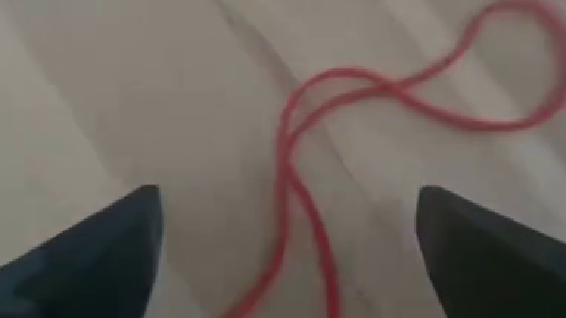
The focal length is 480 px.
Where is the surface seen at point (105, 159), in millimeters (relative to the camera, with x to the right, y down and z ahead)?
(-42, 0, 108)

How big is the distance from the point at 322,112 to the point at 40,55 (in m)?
0.071

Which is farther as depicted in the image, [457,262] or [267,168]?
[267,168]

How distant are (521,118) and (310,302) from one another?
2.69 inches

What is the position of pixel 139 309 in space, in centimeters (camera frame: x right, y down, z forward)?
(-3.1, 3.3, 10.2)

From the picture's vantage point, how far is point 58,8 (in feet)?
0.370

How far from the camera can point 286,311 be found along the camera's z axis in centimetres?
10.8

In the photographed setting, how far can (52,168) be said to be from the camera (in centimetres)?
10.7

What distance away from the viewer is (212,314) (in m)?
0.106

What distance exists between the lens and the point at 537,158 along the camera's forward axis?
0.396 ft

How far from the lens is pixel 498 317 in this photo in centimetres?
8.2

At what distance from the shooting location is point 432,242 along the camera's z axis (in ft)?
0.334

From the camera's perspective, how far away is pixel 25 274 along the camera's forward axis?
6.3cm

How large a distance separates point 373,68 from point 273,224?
0.046m

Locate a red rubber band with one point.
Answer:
(395, 90)

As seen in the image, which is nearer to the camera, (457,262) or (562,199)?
(457,262)
